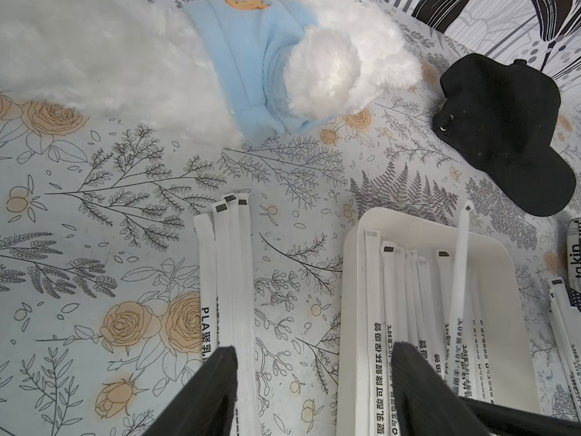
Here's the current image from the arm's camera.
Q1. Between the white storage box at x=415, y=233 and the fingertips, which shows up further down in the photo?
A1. the fingertips

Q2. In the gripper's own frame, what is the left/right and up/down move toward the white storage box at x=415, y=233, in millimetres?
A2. 106mm right, then 65mm down

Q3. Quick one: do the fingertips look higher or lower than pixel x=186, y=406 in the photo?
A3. higher

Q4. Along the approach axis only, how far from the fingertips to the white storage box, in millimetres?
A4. 170mm

